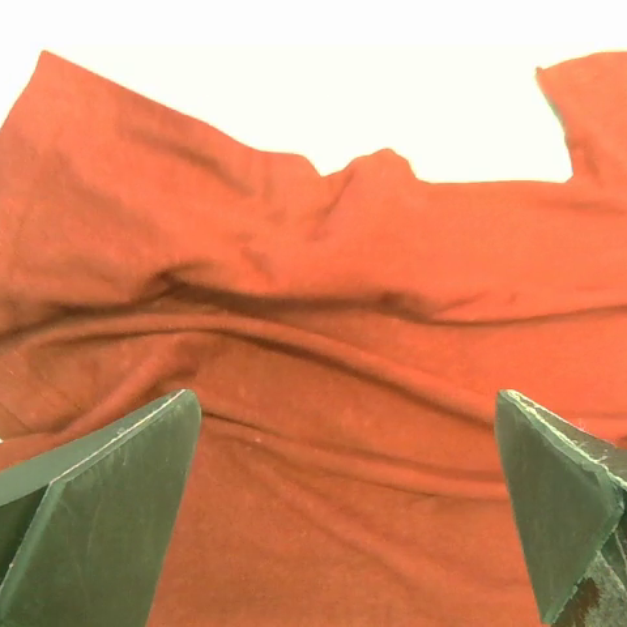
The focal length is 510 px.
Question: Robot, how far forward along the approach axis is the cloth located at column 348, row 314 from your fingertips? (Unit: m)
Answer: 0.101 m.

